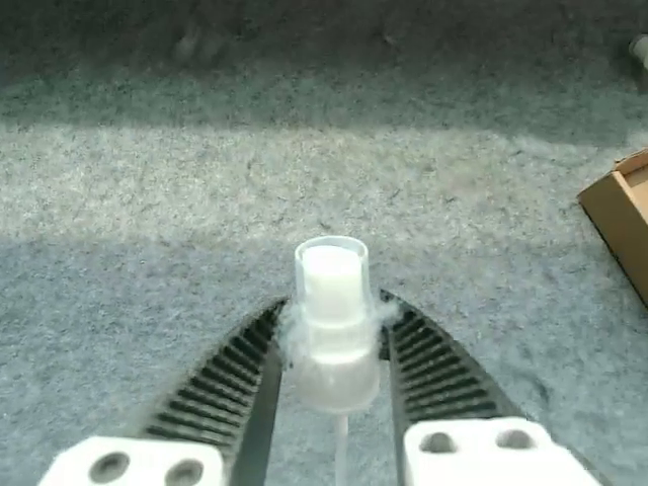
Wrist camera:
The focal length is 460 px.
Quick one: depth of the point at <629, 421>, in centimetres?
29.5 cm

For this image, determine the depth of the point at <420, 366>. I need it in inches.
3.7 in

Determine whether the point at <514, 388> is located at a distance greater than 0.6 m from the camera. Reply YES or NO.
NO

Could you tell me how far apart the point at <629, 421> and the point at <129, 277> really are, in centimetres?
33.4 cm

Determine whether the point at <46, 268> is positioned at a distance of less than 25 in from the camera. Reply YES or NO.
YES

